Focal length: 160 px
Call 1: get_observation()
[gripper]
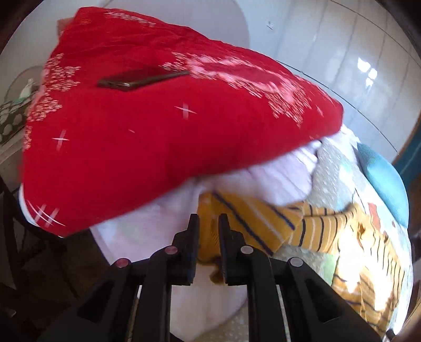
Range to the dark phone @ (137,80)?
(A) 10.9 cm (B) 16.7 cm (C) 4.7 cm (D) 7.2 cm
(B) 16.7 cm
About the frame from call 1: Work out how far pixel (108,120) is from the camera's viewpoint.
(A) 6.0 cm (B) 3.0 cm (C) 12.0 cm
(C) 12.0 cm
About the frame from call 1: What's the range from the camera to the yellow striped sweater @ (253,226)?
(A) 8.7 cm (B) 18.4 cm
(B) 18.4 cm
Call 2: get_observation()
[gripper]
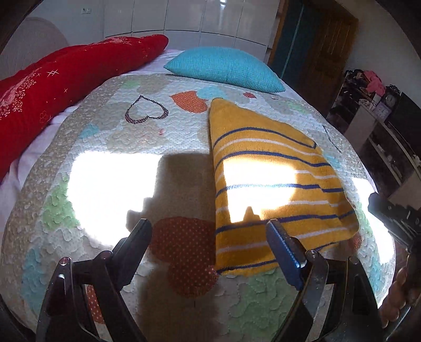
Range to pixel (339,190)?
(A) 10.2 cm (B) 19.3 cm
(B) 19.3 cm
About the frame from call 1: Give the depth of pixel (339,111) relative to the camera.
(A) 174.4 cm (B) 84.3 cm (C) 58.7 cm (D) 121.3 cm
(C) 58.7 cm
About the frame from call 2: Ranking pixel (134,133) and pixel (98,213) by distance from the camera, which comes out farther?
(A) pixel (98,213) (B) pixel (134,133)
(B) pixel (134,133)
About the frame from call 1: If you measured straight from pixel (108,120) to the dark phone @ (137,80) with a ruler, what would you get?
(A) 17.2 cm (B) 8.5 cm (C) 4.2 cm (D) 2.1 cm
(B) 8.5 cm
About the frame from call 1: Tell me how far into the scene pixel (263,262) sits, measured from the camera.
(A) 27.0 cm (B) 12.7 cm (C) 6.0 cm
(C) 6.0 cm
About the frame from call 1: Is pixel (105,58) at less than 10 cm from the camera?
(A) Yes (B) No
(B) No
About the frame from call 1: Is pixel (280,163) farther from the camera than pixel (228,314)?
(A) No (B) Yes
(B) Yes
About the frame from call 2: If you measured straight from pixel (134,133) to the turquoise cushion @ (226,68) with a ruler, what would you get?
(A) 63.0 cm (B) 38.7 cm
(B) 38.7 cm
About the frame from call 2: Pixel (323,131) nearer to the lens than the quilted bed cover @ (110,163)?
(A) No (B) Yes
(A) No
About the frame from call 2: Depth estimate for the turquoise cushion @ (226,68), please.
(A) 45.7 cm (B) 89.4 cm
(A) 45.7 cm
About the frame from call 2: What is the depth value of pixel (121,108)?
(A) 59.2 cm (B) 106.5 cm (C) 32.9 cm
(C) 32.9 cm
